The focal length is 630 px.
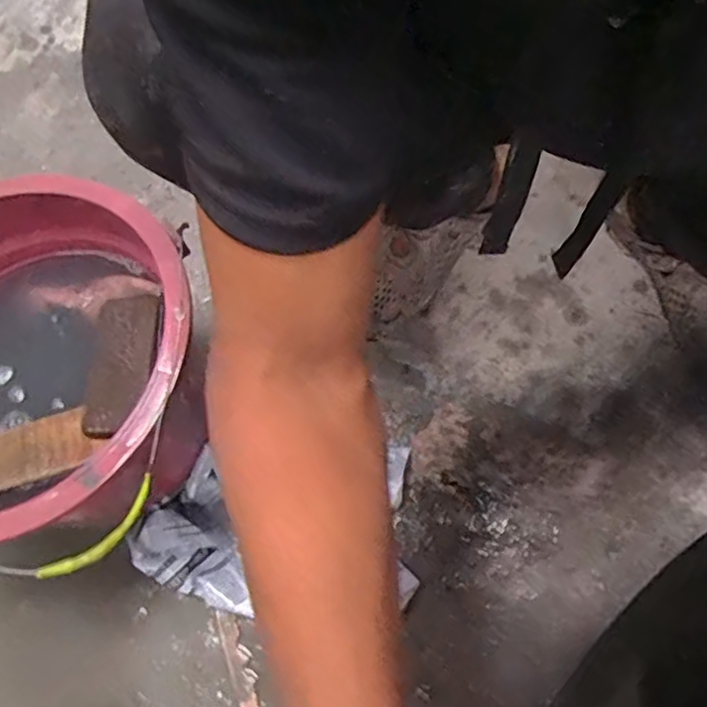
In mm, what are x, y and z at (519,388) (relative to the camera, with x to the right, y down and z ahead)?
(163, 35, 613)

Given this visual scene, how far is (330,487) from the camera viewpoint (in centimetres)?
26.6

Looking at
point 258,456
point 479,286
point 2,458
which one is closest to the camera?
point 258,456

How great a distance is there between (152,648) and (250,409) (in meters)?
0.40

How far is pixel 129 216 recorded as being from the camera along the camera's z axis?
1.537 ft

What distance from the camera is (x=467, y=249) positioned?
66.1 cm

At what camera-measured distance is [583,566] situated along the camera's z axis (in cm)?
54.1

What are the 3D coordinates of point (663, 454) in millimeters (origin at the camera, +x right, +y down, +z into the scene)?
(286, 93, 576)

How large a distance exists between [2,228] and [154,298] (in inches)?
5.39

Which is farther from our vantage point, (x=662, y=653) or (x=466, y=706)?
(x=466, y=706)

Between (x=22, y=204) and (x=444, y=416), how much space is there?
16.22 inches

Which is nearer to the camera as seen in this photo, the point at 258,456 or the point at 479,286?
the point at 258,456

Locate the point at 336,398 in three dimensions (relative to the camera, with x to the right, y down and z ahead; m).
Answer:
(-0.008, 0.020, 0.277)

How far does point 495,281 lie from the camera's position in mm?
662

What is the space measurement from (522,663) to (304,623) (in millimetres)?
339

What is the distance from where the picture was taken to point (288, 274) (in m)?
0.24

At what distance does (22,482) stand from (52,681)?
20.7 centimetres

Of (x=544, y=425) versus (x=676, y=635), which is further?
(x=544, y=425)

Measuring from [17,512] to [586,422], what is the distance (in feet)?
1.57

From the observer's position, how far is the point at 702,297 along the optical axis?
0.57 metres

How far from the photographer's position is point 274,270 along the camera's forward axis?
248 millimetres

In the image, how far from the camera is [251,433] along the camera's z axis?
26.0 centimetres

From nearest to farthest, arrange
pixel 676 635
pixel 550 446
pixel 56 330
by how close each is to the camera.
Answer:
pixel 676 635 < pixel 56 330 < pixel 550 446
